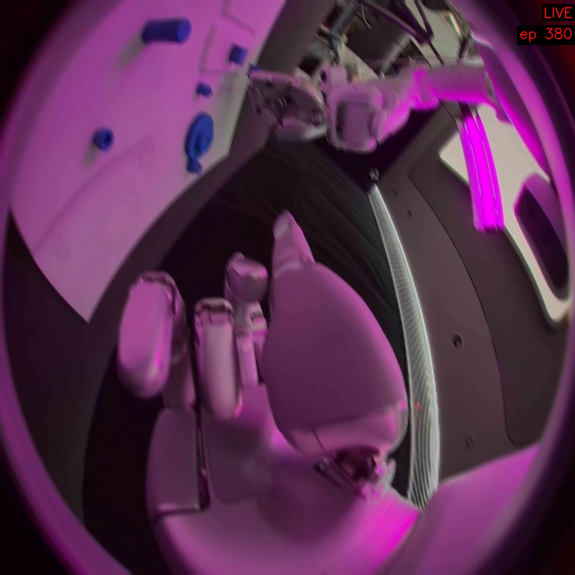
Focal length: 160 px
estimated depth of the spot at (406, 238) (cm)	157
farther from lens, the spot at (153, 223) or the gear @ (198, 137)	spot at (153, 223)
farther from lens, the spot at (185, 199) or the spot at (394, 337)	spot at (394, 337)
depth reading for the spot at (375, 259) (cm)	151
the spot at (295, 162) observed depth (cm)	146
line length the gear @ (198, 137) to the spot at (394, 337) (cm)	157
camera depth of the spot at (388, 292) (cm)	140
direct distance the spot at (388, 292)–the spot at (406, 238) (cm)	69
